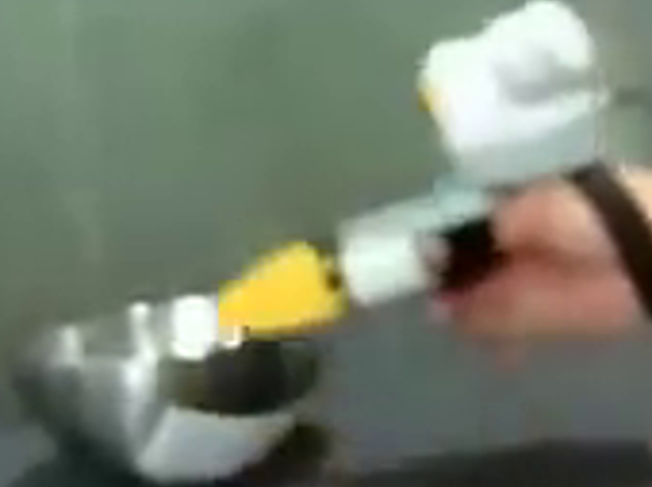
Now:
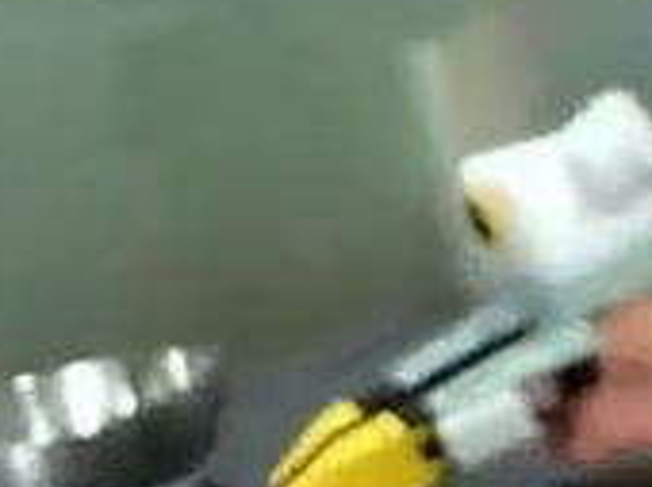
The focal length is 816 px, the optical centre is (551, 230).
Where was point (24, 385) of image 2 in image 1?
[138, 312]
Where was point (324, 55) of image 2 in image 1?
[432, 36]
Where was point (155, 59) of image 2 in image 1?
[270, 26]
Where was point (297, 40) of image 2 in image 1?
[407, 19]
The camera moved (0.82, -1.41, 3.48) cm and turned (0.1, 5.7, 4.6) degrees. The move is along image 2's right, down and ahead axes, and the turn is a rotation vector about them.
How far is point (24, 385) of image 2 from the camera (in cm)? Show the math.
In image 1: (138, 312)
Lens distortion: too large to triangulate
Depth by eye ≈ 44.0 cm
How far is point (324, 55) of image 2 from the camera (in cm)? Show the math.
In image 1: (432, 36)
Lens distortion: too large to triangulate
Depth by eye ≈ 95.0 cm
